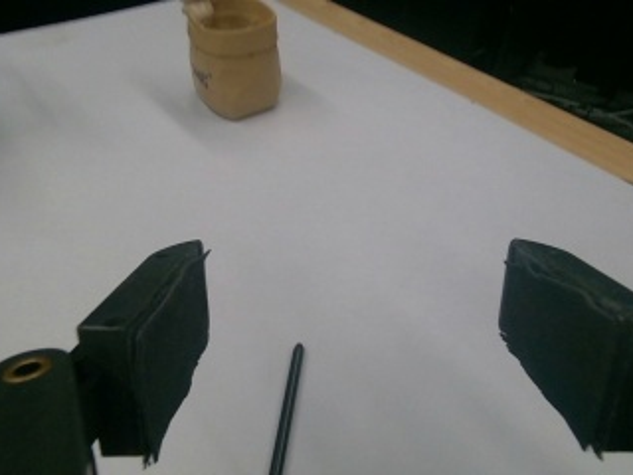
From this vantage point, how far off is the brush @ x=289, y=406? The brush @ x=289, y=406 sits about 0.205 m away.
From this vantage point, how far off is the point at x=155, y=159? The point at x=155, y=159 sits about 0.334 m away.
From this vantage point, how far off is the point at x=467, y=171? The point at x=467, y=171 sits about 0.338 m away.
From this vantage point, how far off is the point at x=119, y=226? The point at x=119, y=226 sits about 0.284 m away.
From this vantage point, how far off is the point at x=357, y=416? The point at x=357, y=416 sits about 0.205 m away.
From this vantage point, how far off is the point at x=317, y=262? The point at x=317, y=262 sits about 0.270 m away.
